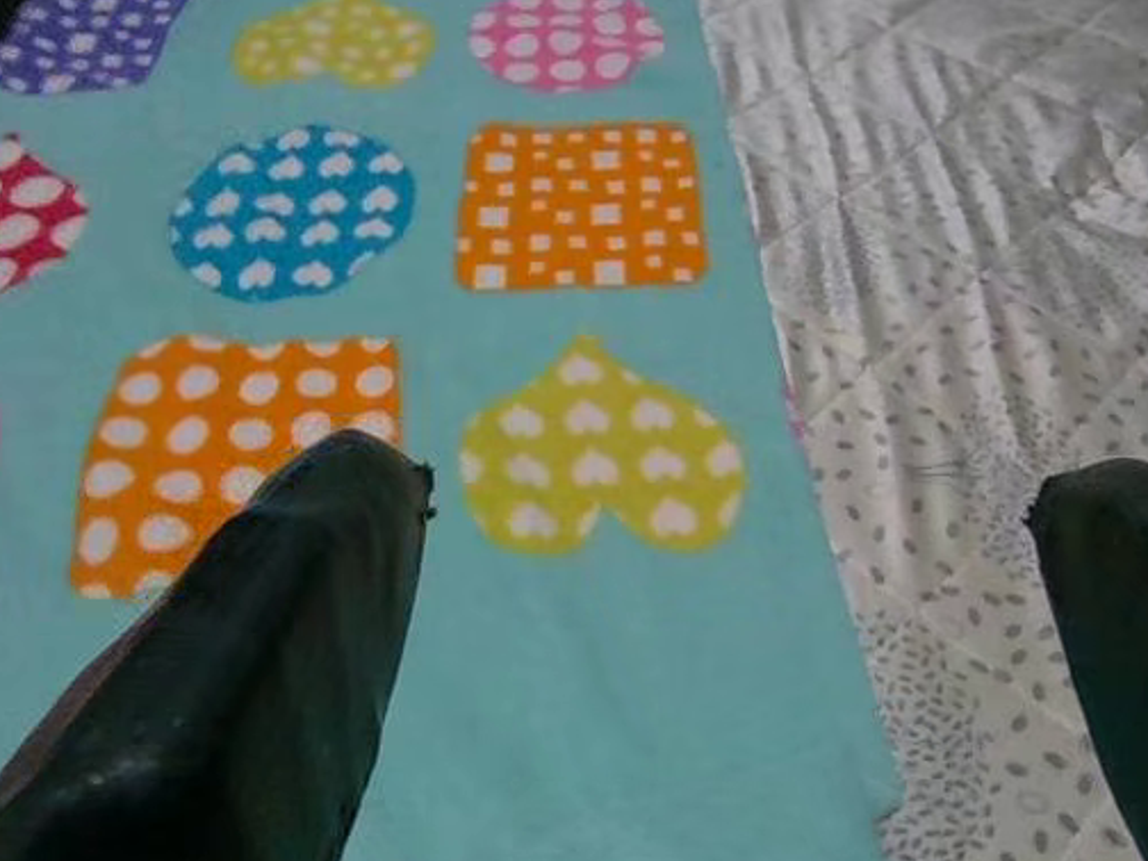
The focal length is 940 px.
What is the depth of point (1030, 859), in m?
0.337
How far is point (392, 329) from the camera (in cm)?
46.5
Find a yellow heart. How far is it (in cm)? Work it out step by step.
Location: (351, 37)
Edge pixels: (245, 31), (434, 39)
Apparent size = √((434 - 245)² + (39 - 31)²) = 189 px
Real size ≈ 12.4 cm
Depth = focal length · real size / apparent size = 940 · 12.4 / 189 = 61.7 cm
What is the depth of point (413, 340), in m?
0.461
